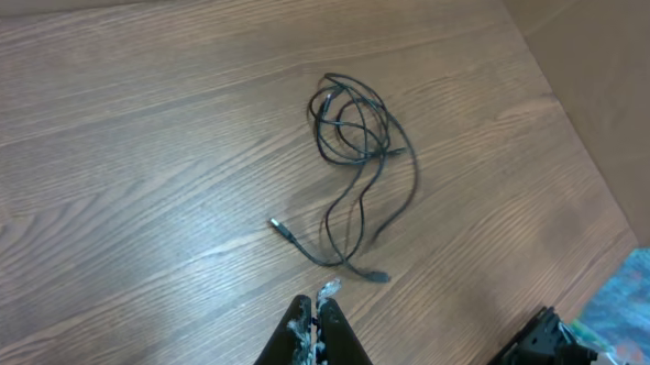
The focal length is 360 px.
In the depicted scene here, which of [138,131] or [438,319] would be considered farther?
[438,319]

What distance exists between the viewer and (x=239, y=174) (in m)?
0.51

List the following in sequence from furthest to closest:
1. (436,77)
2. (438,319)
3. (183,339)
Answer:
(436,77), (438,319), (183,339)

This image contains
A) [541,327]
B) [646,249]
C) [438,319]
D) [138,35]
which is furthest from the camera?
[646,249]

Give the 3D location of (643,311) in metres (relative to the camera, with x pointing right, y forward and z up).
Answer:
(0.836, 0.939, -0.339)

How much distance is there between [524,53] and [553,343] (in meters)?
0.68

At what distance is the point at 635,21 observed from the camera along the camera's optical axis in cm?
74.3

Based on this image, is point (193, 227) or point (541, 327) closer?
point (193, 227)

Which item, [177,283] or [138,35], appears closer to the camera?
[177,283]

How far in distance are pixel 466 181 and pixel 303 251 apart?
365mm

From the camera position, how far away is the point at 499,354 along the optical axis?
600 millimetres

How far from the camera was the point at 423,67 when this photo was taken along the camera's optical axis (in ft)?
2.41

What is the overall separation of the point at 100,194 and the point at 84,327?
154 mm

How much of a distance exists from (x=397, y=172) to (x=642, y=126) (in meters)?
0.61

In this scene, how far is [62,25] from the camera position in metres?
0.47

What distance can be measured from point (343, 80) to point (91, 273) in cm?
47.7

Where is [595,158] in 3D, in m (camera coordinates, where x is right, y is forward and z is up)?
(0.670, 0.890, 0.058)

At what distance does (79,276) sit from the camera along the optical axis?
0.40 meters

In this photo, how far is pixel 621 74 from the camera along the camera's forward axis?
0.79 m

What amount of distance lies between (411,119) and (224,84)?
345 millimetres

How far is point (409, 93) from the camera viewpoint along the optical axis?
2.283ft

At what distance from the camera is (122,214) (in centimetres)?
43.5

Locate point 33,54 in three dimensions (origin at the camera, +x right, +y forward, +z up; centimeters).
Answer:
(-37.0, 44.5, 16.3)
